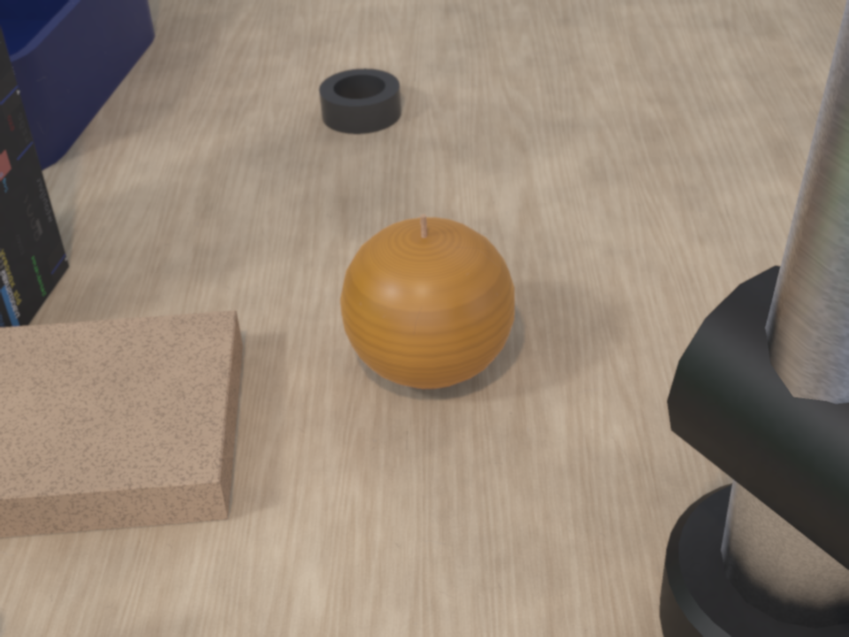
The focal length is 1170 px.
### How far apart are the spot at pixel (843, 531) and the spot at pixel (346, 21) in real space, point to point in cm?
Measured point to point, the spot at pixel (843, 531) and the spot at pixel (346, 21) are 60.9cm apart.

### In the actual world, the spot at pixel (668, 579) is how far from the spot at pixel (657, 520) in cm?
Taking depth into account, the spot at pixel (668, 579) and the spot at pixel (657, 520) are 6.2cm apart.

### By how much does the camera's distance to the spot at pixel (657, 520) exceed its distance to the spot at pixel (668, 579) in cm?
From the camera, the spot at pixel (657, 520) is more distant than the spot at pixel (668, 579) by 6.1cm.

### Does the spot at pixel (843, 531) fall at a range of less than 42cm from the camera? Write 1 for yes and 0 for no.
1

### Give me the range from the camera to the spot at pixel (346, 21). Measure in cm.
In this image, the depth of the spot at pixel (346, 21) is roughly 83.5cm.

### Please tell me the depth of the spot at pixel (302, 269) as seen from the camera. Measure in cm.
From the look of it, the spot at pixel (302, 269) is 59.9cm from the camera.

